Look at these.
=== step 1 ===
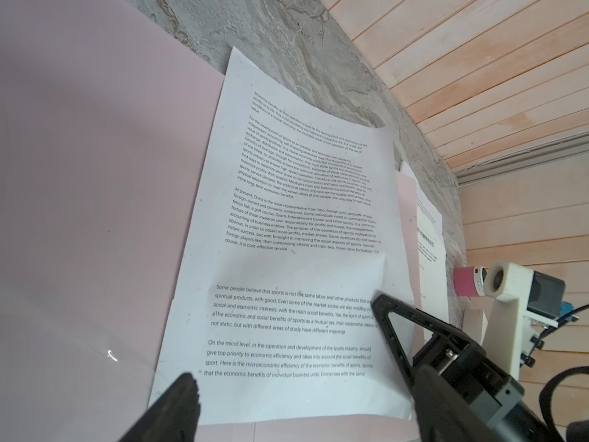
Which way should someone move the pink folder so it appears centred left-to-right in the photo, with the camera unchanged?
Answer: Right
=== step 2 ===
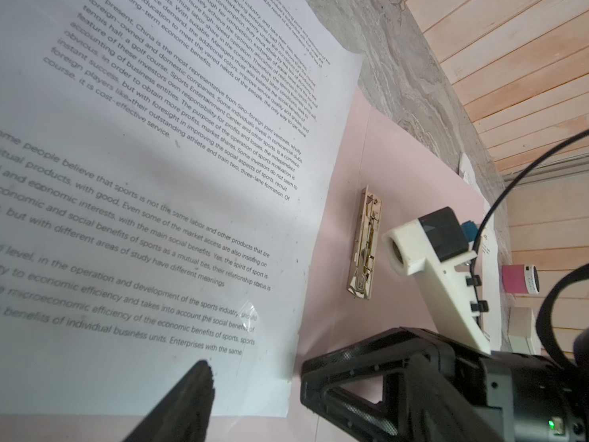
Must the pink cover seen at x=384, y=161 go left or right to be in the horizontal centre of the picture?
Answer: Left
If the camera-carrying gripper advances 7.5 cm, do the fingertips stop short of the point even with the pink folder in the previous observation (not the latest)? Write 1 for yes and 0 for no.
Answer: 1
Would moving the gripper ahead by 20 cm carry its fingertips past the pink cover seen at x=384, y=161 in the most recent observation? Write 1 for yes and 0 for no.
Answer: 0
